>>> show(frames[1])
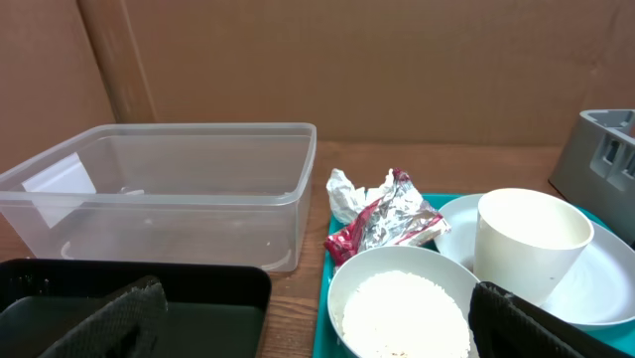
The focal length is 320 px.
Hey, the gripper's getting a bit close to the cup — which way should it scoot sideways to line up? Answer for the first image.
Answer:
Right
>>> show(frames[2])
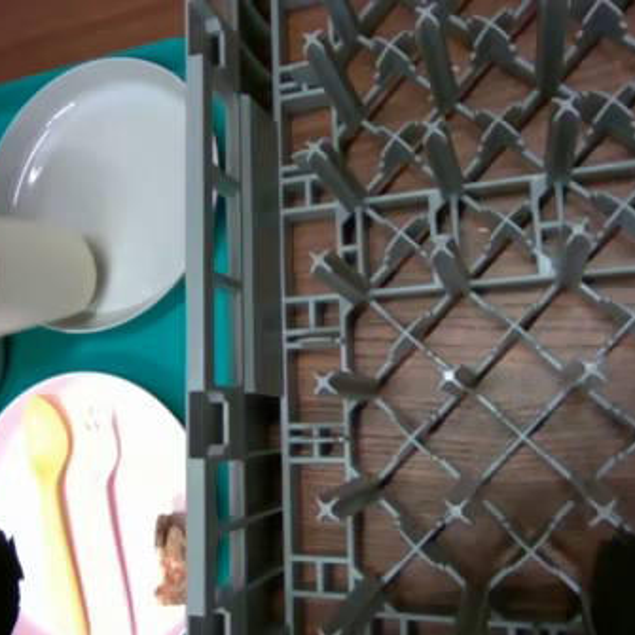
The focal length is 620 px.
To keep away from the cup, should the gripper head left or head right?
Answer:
Right
